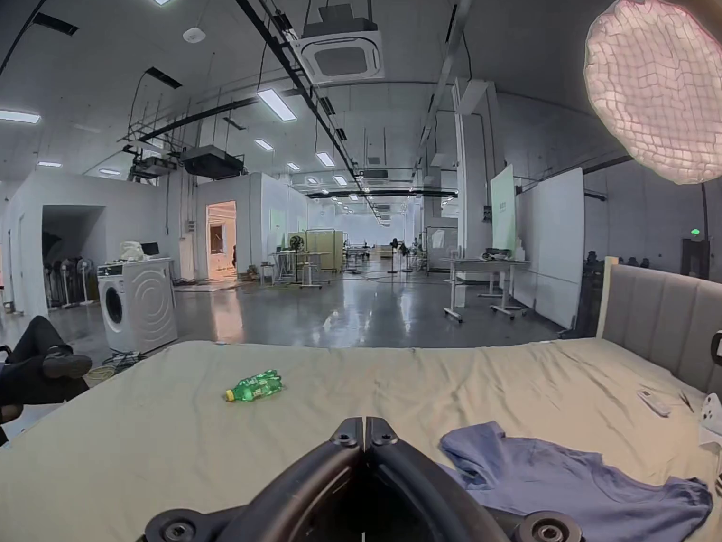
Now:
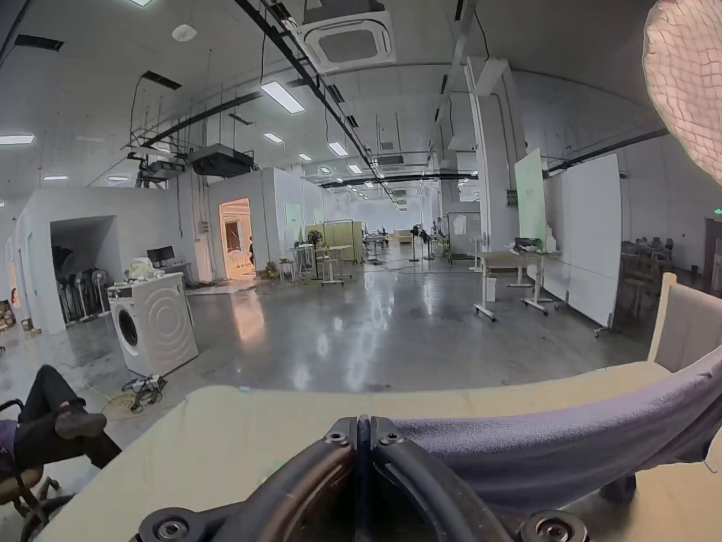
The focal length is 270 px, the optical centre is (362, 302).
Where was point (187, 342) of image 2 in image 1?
[169, 324]
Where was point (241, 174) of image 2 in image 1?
[230, 177]
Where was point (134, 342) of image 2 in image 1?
[117, 320]
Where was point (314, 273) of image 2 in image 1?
[294, 278]
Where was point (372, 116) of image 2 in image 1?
[361, 130]
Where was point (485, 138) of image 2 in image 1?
[465, 155]
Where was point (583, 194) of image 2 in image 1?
[552, 207]
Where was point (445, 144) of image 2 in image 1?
[429, 161]
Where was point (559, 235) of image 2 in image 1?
[529, 247]
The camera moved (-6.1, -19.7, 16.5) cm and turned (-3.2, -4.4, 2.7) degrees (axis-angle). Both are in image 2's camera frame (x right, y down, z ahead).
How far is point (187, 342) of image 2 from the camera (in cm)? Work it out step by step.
Match in image 1: (169, 324)
Lens distortion: too large to triangulate
Depth ≈ 218.7 cm
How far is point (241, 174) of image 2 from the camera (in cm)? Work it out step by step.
Match in image 1: (230, 177)
Lens distortion: too large to triangulate
Depth ≈ 628.5 cm
